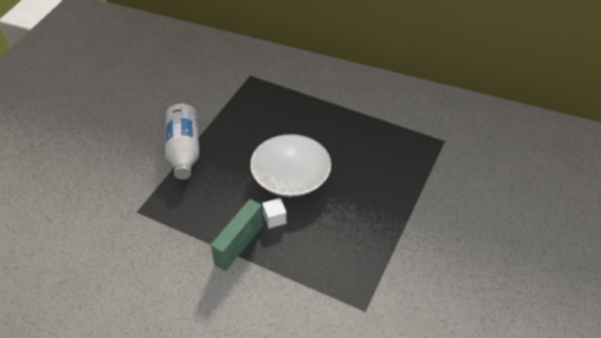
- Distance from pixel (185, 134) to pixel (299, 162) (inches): 9 inches
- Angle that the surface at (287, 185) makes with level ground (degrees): 1 deg
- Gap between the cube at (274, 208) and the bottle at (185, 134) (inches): 6 inches
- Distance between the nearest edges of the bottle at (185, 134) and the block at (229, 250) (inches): 6 inches
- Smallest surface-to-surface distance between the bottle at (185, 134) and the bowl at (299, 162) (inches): 4 inches
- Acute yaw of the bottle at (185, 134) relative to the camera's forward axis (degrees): 9 deg
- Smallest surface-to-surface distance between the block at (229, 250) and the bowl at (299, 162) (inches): 2 inches
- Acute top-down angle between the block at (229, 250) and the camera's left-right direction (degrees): 59 deg
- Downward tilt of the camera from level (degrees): 49 deg
